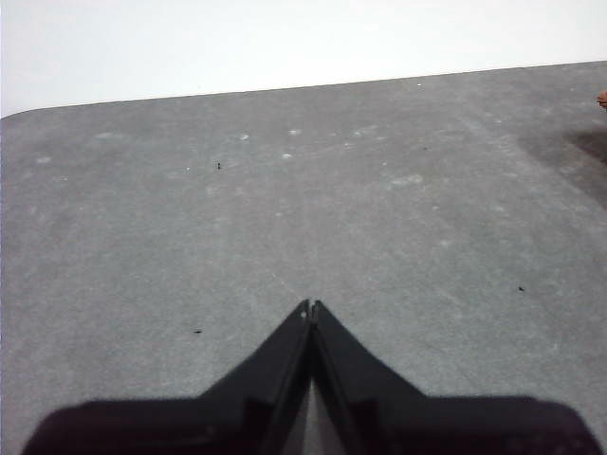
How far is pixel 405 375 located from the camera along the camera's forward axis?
242 millimetres

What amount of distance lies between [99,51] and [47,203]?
0.33 meters

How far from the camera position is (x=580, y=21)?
0.70 metres

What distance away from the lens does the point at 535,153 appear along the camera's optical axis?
0.47 m

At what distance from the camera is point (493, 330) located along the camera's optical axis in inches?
10.48

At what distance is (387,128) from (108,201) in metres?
0.33

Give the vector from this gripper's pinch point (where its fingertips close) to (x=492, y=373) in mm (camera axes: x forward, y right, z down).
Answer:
(108, 101, 54)

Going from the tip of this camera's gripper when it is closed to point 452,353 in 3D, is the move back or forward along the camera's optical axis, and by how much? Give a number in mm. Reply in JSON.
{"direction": "forward", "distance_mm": 121}

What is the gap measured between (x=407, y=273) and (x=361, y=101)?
38.5 centimetres

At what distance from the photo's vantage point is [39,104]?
667 mm

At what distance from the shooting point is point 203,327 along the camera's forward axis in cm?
27.7

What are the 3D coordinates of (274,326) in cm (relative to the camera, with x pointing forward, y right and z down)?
(27.5, -2.3, 6.3)

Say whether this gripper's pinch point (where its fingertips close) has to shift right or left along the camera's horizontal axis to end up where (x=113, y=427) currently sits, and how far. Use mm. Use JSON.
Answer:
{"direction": "left", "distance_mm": 24}

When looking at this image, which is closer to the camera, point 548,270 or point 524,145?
point 548,270

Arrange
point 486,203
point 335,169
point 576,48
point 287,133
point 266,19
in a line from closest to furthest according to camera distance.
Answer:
point 486,203, point 335,169, point 287,133, point 266,19, point 576,48

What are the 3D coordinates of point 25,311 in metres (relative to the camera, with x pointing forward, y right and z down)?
(0.296, -0.196, 0.057)

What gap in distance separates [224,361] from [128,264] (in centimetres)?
13.0

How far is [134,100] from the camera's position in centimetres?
68.1

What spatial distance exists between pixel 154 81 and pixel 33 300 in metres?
0.46

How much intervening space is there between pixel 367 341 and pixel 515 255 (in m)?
0.14

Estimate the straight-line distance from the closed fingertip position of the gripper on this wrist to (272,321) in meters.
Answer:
0.15

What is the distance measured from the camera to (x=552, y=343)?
0.840 feet

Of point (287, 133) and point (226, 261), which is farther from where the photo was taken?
point (287, 133)

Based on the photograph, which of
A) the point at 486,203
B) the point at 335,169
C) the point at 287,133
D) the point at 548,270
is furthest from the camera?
the point at 287,133

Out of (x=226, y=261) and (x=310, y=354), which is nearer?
(x=310, y=354)

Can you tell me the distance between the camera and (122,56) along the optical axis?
645mm

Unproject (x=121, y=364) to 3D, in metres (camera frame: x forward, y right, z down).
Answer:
(0.256, -0.111, 0.081)
